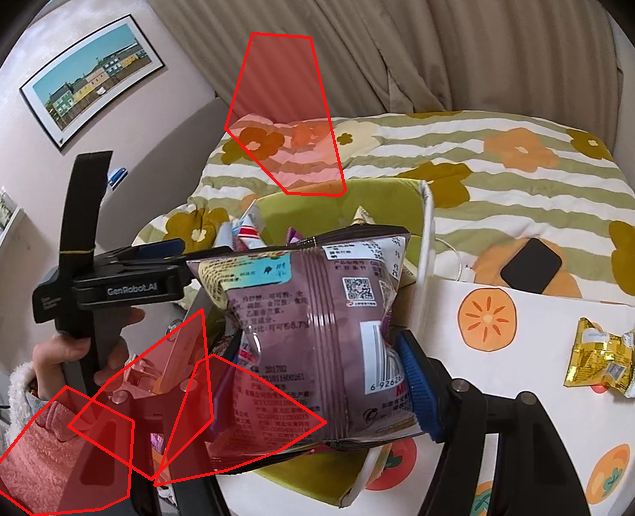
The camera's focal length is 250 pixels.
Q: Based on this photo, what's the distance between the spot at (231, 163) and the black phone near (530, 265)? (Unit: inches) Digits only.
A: 45.2
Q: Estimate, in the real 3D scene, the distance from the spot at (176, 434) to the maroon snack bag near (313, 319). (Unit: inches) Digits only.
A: 2.3
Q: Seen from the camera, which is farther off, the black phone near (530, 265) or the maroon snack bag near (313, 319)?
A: black phone
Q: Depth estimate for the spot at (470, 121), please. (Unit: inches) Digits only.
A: 29.4
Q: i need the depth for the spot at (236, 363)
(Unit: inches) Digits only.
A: 3.4
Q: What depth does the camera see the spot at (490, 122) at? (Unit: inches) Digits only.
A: 27.6
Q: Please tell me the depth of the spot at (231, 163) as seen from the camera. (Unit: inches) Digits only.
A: 40.9
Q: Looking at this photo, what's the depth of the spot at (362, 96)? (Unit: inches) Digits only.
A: 43.1
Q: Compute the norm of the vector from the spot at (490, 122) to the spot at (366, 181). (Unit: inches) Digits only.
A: 33.5
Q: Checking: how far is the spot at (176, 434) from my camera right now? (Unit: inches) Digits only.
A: 1.9
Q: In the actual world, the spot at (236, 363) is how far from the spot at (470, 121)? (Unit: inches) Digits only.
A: 42.3
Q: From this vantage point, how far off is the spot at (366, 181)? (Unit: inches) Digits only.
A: 11.3
